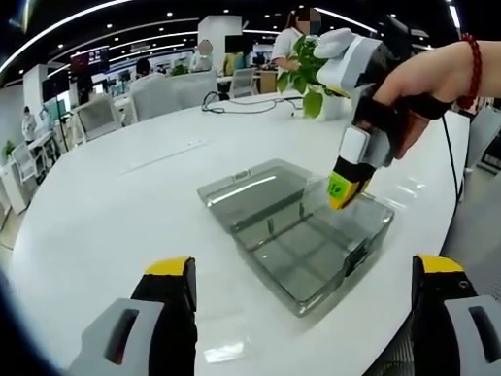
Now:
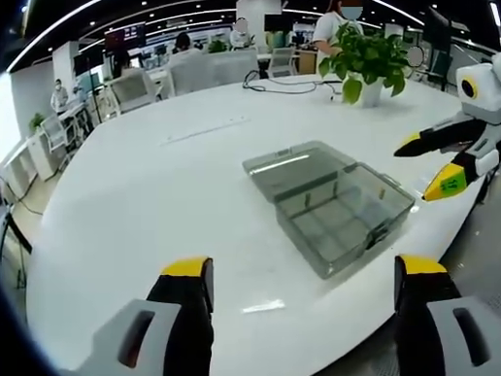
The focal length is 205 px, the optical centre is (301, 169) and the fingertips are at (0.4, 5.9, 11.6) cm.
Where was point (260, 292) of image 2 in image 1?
[226, 337]
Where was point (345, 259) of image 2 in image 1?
[322, 292]
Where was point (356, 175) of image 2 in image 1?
[324, 192]
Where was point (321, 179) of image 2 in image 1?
[285, 200]
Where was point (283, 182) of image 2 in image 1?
[244, 208]
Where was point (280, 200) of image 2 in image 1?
[239, 230]
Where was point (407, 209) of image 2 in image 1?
[387, 224]
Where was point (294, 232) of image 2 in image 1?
[257, 267]
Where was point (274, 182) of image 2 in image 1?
[233, 209]
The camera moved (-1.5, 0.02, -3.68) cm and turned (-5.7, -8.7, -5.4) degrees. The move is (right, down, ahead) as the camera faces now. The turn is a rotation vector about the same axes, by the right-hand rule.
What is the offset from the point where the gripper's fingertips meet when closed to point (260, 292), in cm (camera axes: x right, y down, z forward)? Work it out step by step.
Match in image 1: (226, 337)
Lens distortion: too large to triangulate
Depth ~ 19.1 cm
Right of the camera ~ -4.5 cm
Down from the camera ~ 13.4 cm
Offset = (right, down, depth) - fingertips = (-4.5, 13.4, 19.1) - (0.4, 5.9, 11.6) = (-4.9, 7.5, 7.5) cm
Between the fingers? no
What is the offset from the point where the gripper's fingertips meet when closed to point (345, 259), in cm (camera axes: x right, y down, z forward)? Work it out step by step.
Match in image 1: (322, 292)
Lens distortion: too large to triangulate
Depth ~ 19.8 cm
Right of the camera ~ 4.6 cm
Down from the camera ~ 9.5 cm
Offset = (right, down, depth) - fingertips = (4.6, 9.5, 19.8) - (0.4, 5.9, 11.6) = (4.2, 3.6, 8.2) cm
Between the fingers? no
